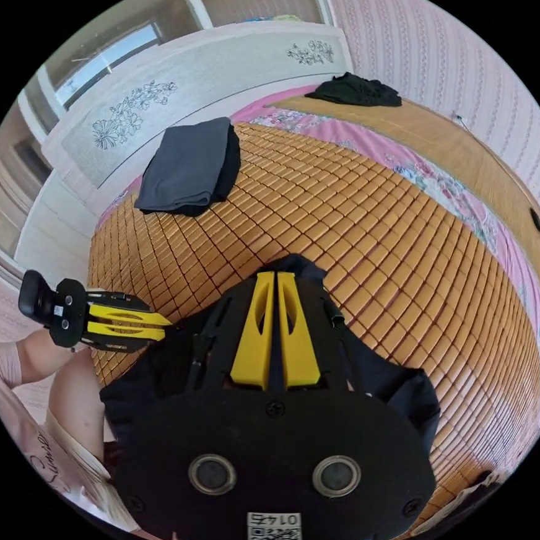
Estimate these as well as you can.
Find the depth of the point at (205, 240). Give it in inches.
Approx. 12.9 inches.
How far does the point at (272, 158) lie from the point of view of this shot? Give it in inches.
Approx. 16.1 inches.
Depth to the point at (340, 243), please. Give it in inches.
Approx. 10.4 inches.
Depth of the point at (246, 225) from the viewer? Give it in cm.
Approx. 31.8 centimetres.
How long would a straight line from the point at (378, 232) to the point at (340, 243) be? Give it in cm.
Approx. 7.5 centimetres.
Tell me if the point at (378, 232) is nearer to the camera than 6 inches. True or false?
False.
